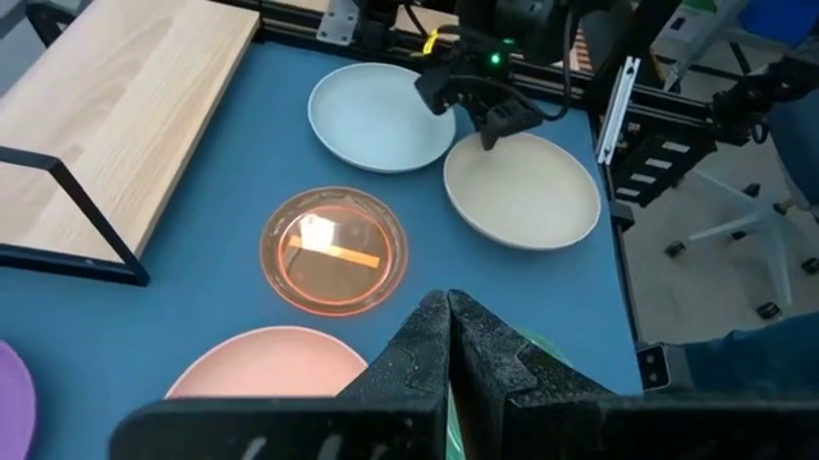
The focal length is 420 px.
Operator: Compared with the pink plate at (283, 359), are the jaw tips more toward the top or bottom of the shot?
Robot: The jaw tips are nearer the top of the shot than the pink plate at (283, 359).
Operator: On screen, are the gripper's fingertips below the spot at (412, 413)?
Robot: No.
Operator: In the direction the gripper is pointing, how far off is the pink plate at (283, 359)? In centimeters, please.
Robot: 22.8 cm forward.
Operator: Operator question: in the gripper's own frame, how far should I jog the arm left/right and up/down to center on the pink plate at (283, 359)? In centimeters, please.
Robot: It's 13.3 cm left and 18.9 cm down.
